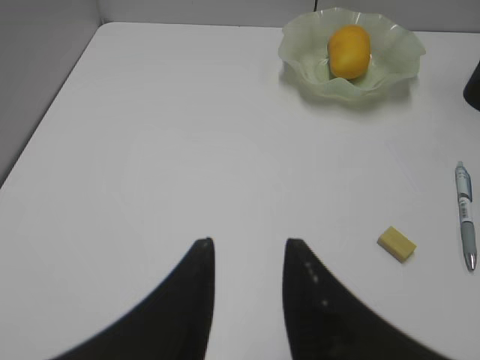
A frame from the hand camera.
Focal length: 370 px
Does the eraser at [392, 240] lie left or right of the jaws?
right

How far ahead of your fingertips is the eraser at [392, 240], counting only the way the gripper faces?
approximately 233 mm

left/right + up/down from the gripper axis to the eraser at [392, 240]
right: 153 mm and down: 132 mm

